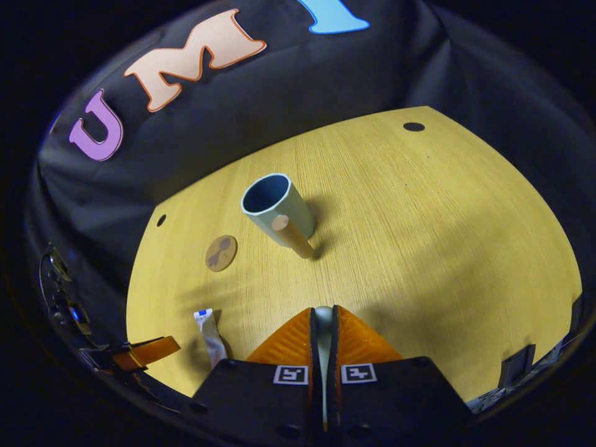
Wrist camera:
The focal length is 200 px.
Operator: Which of the white toothbrush seen at (323, 318) and the point at (241, 230) is at the greater distance from the camera?
Robot: the point at (241, 230)
Operator: Okay, the pale cup seen at (277, 208) versus the round coaster seen at (221, 252): which one's closer to the camera?
Robot: the pale cup
Operator: Is the distance from the camera to the point at (269, 231) smaller than the distance from the camera to the point at (357, 328)? True or false?
Robot: false
Operator: quick q: the toothpaste seen at (210, 335) farther from cam than the point at (218, 112)? True or false?
Robot: false
Operator: distance camera the point at (397, 294)
Robot: 20.2cm
Operator: I want to know how far the point at (395, 262) is from the camera.
Robot: 22.7cm
Operator: Say how far the point at (277, 311) is from the pale cup seen at (277, 208).
Robot: 16.2cm
Operator: Say how far the toothpaste seen at (210, 335) is from the point at (357, 328).
Robot: 26.8cm
